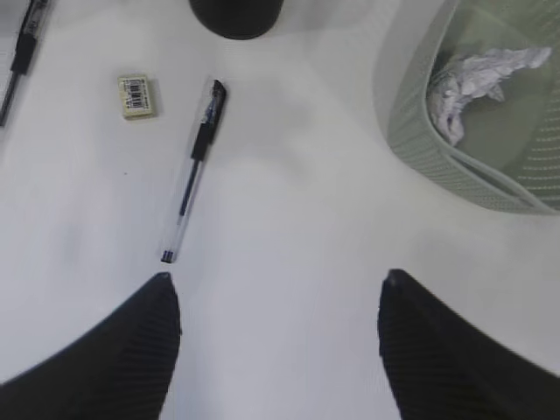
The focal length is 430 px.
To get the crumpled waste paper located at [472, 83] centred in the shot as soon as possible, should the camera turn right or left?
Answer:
right
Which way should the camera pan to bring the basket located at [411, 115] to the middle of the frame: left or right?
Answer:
right
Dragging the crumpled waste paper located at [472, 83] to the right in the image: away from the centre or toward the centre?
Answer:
away from the centre
